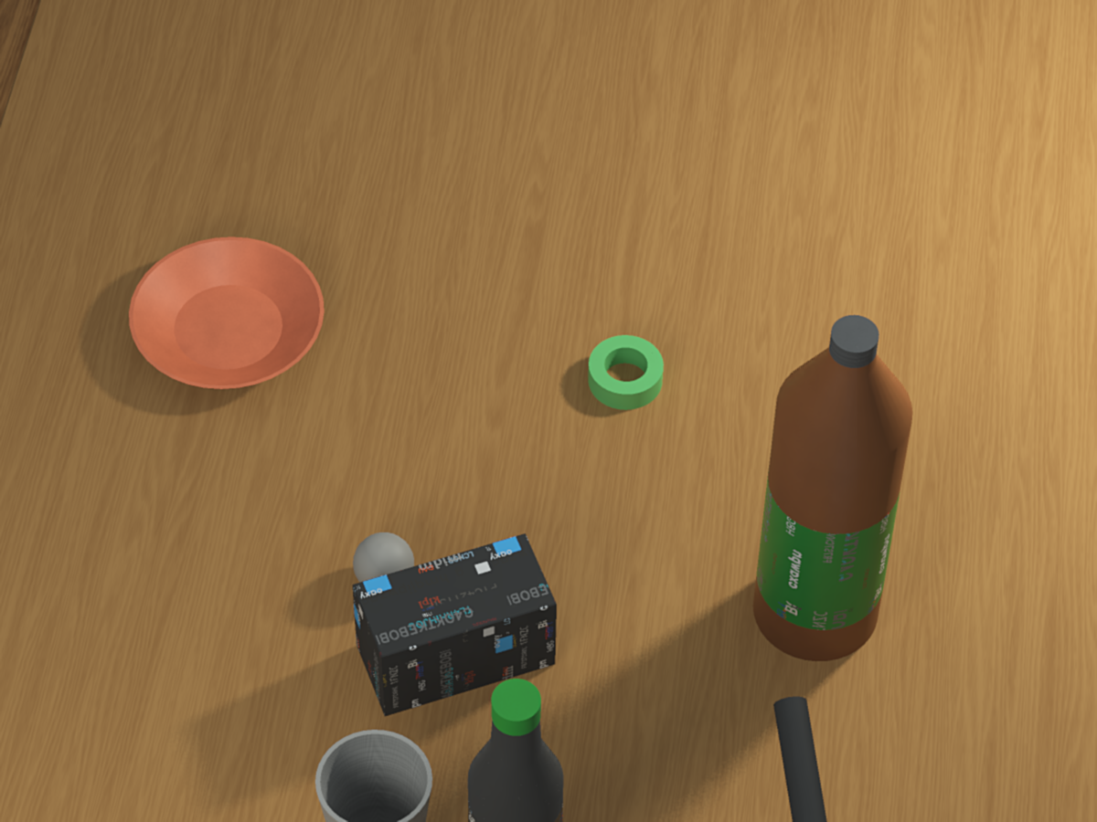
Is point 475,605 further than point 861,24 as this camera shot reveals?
No

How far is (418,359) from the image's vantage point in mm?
2357

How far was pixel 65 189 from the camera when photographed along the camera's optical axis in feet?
8.048

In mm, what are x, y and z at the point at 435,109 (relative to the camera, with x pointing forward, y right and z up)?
(2508, -89, 238)

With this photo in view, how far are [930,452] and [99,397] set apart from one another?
60.9 centimetres

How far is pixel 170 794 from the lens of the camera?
213.3cm

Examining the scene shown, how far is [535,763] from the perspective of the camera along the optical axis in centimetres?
194.7

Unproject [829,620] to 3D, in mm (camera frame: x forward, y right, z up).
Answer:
(2161, 191, -143)

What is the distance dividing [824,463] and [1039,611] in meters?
0.290

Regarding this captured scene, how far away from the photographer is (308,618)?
2218 mm

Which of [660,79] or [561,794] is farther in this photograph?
[660,79]

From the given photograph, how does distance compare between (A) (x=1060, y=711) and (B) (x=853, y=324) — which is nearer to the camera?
(B) (x=853, y=324)

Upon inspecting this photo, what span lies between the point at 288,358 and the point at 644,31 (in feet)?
1.449

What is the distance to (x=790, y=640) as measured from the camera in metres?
2.191

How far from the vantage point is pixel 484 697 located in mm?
2181

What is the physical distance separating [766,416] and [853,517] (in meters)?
0.276

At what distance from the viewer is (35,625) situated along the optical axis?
2.212 metres
